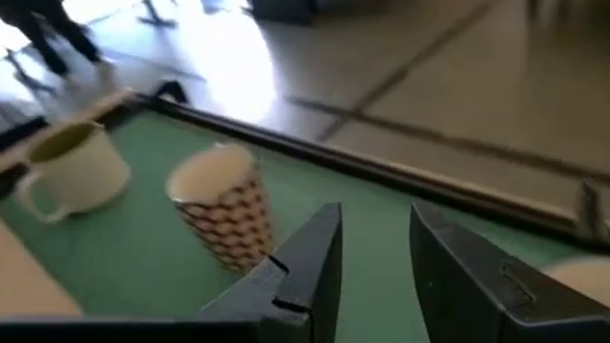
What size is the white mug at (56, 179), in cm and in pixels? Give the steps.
Real size ≈ 14.7 cm
Edge pixels: (19, 202), (113, 147)
Size in the image = sqrt((113 - 19)^2 + (202 - 147)^2) = 109 px
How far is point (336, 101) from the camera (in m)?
2.23
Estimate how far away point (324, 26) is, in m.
3.03
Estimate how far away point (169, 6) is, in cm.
361.3
